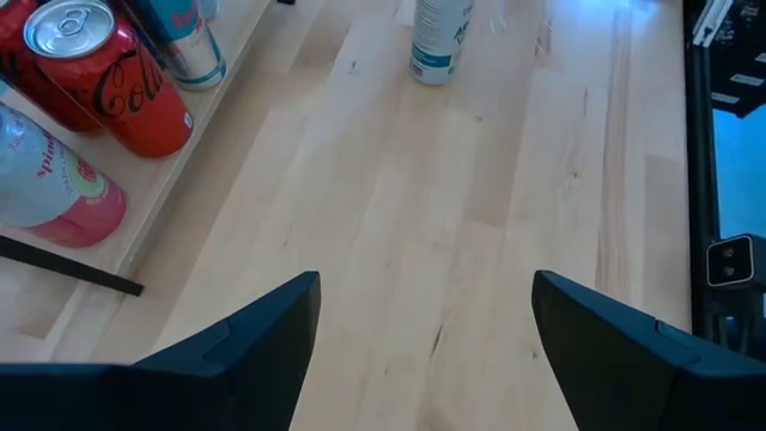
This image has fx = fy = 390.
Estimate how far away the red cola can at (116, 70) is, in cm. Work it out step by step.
Physical span ≈ 5.9 cm
Edges: (83, 104), (142, 44)
Apparent span = sqrt((142 - 83)^2 + (104 - 44)^2) = 84 px
Distance from the camera = focal length * physical span / apparent span = 390 * 5.9 / 84 = 27.4 cm
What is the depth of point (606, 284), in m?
0.376
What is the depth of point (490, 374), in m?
0.342
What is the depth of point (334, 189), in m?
0.403
